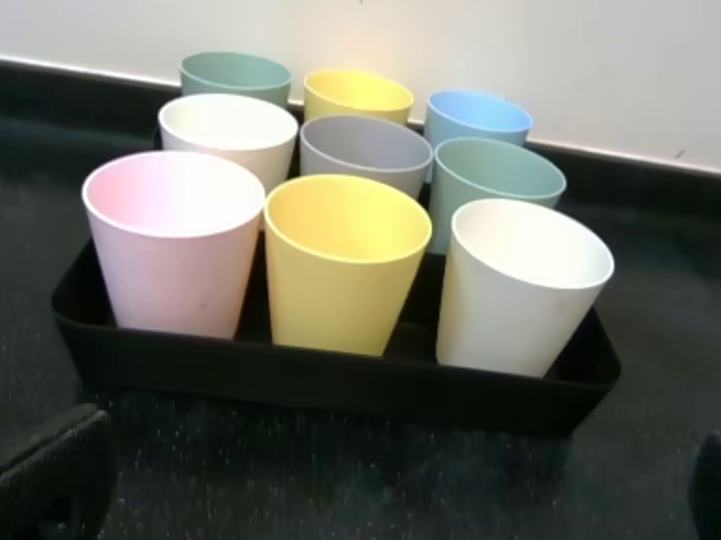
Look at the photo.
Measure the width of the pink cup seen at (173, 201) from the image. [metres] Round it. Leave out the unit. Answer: 0.06
